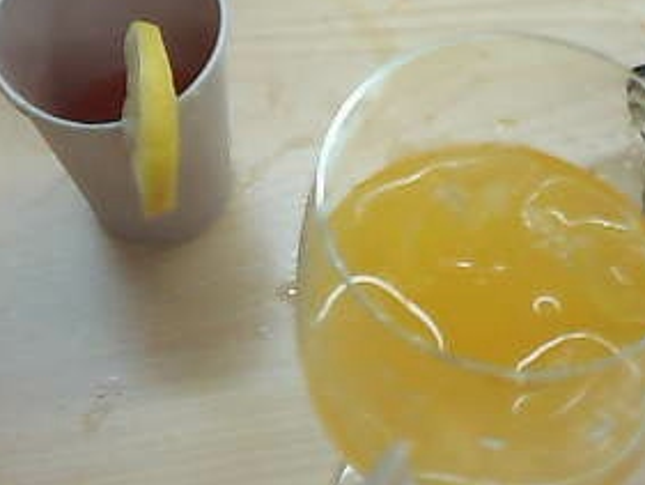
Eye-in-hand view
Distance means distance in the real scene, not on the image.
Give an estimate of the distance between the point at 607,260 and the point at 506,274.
About 2.0 cm
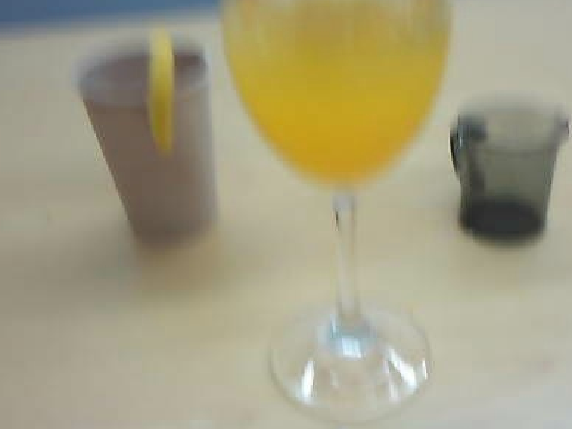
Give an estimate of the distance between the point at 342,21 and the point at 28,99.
About 45.2 cm
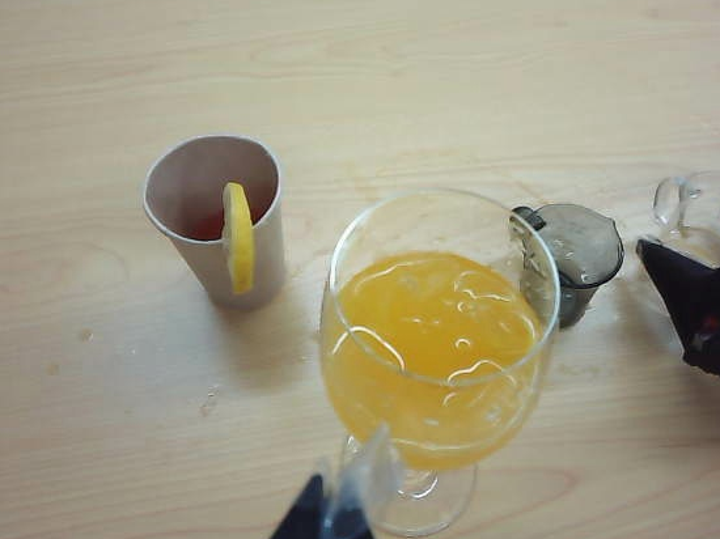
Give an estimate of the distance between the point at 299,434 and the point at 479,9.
About 42.0 cm
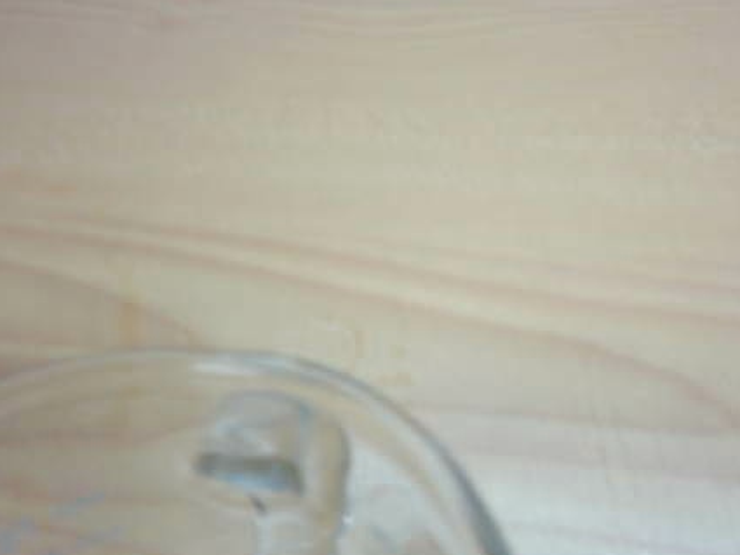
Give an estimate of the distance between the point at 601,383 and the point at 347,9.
About 18.3 cm
